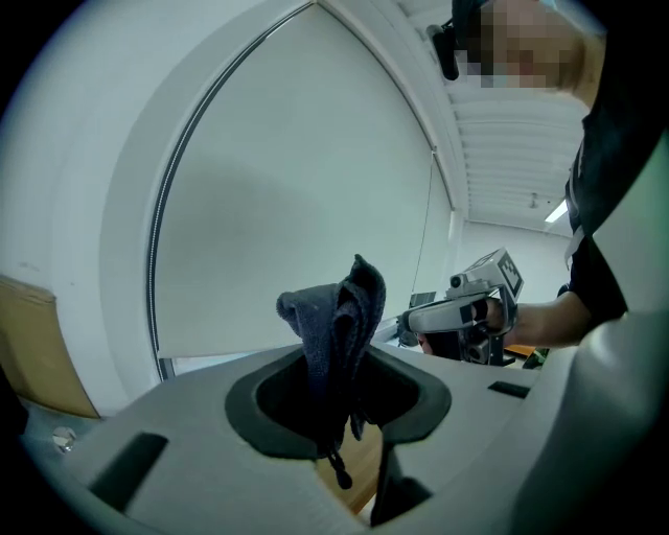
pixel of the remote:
not in view
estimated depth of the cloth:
9 centimetres
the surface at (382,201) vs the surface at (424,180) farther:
the surface at (424,180)
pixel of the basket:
no basket in view
